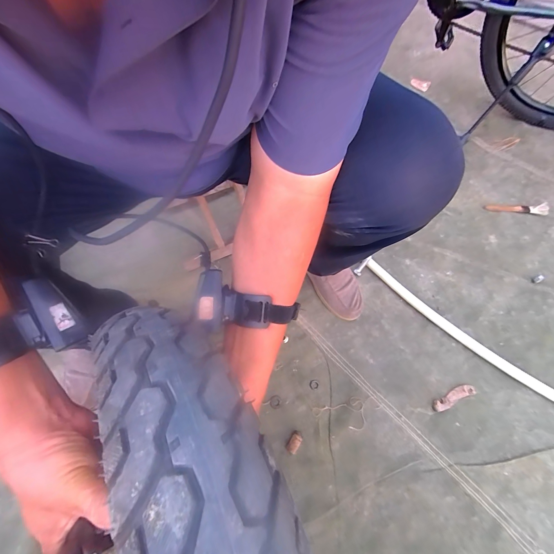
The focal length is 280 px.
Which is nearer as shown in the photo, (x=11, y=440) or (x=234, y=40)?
(x=234, y=40)

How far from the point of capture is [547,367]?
58.2 centimetres

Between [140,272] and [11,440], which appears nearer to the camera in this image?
[11,440]

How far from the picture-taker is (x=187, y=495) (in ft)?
0.39

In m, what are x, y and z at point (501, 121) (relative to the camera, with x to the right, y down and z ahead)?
(0.750, -0.519, 0.937)

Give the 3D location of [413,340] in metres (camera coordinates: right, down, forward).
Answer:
(0.310, 0.143, 0.634)

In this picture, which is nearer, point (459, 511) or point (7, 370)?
point (7, 370)

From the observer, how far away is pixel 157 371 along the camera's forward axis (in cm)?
16.0

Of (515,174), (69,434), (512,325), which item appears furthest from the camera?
(515,174)

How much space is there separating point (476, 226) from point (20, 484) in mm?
976

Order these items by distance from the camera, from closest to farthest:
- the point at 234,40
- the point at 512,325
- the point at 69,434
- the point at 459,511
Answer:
1. the point at 234,40
2. the point at 69,434
3. the point at 459,511
4. the point at 512,325

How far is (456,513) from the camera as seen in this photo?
1.596ft

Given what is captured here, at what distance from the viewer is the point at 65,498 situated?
0.21 metres

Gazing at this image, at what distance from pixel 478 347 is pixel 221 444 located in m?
0.66

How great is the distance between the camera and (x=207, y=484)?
4.85 inches

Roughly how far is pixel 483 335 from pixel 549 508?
0.30 meters

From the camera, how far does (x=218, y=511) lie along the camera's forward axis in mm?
118

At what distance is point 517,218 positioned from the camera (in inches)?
30.73

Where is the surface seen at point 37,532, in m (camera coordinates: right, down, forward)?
(-0.187, 0.199, 0.219)

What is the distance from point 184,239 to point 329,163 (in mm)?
560

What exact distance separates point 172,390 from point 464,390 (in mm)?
638

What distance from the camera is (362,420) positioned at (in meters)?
0.56

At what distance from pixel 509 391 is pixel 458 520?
0.858ft
